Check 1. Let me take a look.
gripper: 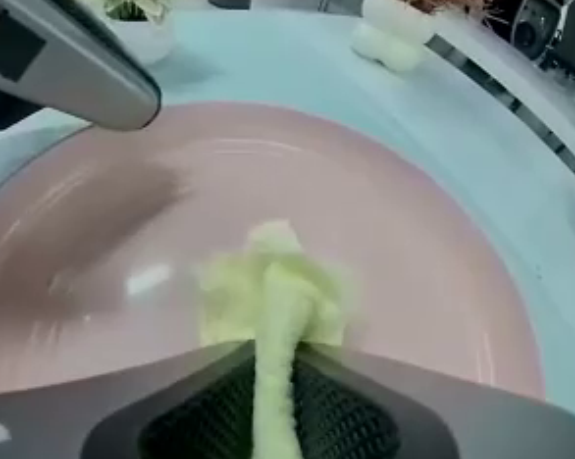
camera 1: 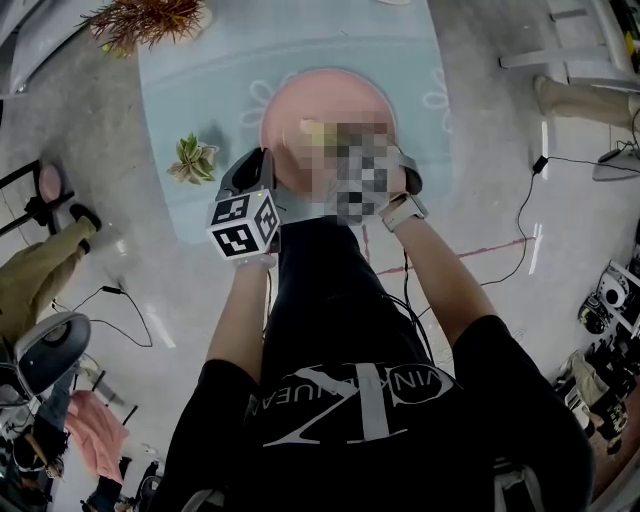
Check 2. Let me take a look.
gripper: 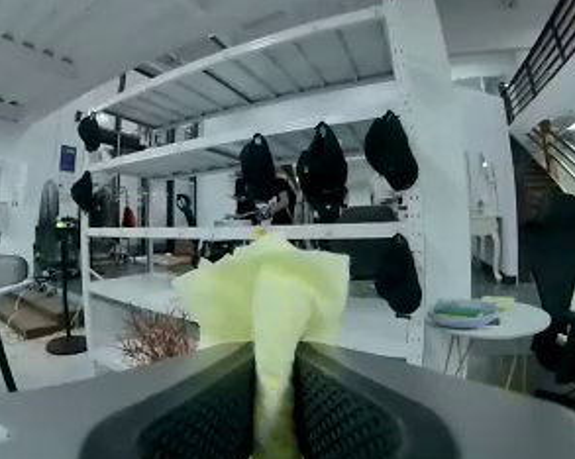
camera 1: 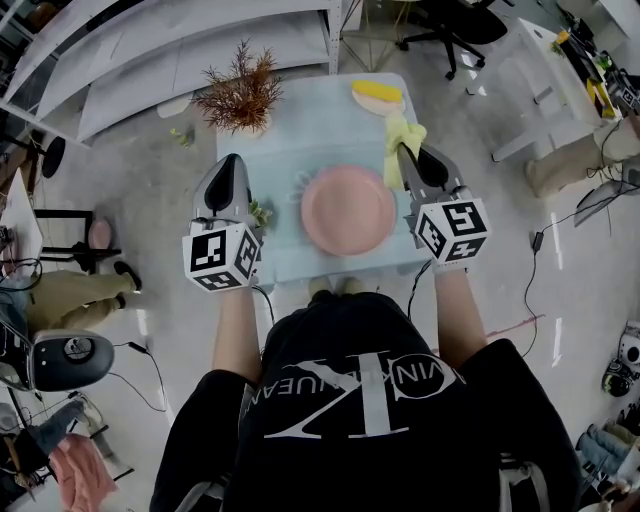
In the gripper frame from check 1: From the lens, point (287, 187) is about seventeen centimetres away.
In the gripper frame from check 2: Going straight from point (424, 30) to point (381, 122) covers eighty-four centimetres.
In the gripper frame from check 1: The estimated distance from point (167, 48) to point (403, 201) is twenty-two centimetres.
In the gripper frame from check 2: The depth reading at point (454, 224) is one hundred twenty-four centimetres.
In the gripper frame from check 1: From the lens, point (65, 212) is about eleven centimetres away.
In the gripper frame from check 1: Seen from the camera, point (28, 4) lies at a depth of six centimetres.
